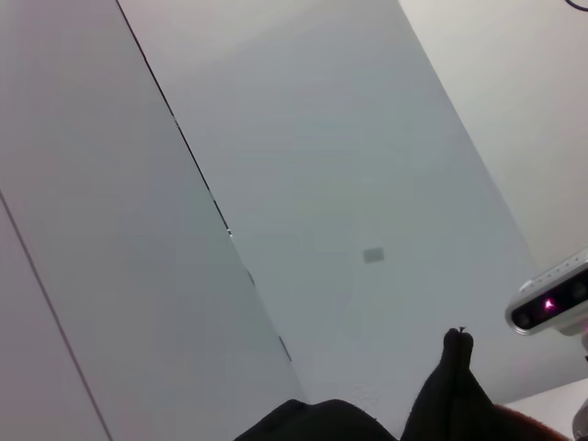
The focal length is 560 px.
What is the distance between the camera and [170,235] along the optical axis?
0.807m

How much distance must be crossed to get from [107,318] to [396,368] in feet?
1.598

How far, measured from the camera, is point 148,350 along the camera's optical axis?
0.659 meters

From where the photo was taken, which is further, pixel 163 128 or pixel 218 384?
pixel 163 128

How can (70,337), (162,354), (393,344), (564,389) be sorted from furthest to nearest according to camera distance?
(393,344)
(564,389)
(162,354)
(70,337)

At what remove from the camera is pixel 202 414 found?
69.7 cm

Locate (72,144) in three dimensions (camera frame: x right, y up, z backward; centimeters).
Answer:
(-26.9, 9.8, -70.2)

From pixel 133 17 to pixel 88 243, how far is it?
0.499 meters

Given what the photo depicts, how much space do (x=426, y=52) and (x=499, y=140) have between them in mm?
171

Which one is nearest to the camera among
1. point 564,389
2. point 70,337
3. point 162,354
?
point 70,337

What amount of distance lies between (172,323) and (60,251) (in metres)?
0.181

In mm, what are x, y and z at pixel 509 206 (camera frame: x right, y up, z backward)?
(330, 26, -840)

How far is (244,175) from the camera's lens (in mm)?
946

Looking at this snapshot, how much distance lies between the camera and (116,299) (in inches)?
25.52

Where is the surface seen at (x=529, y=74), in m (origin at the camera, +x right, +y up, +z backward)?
(0.350, 0.215, -0.818)

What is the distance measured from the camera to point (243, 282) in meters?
0.931

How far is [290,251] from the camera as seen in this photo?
936mm

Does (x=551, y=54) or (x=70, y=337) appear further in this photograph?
(x=551, y=54)

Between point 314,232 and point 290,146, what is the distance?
148 mm

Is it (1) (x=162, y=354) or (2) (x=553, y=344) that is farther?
(2) (x=553, y=344)

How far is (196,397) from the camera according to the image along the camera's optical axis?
70.1cm

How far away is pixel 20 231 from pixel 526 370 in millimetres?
721

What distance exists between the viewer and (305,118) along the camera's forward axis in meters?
0.910
